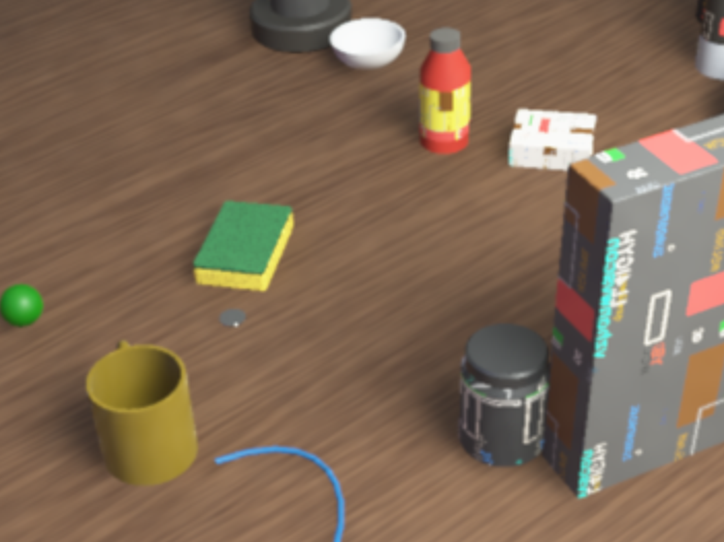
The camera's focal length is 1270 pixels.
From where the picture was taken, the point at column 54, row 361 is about 43.6 inches away.
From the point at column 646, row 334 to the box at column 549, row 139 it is 18.3 inches.
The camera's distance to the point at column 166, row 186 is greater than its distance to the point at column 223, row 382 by 9.6 inches.
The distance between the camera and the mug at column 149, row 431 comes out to 37.5 inches.
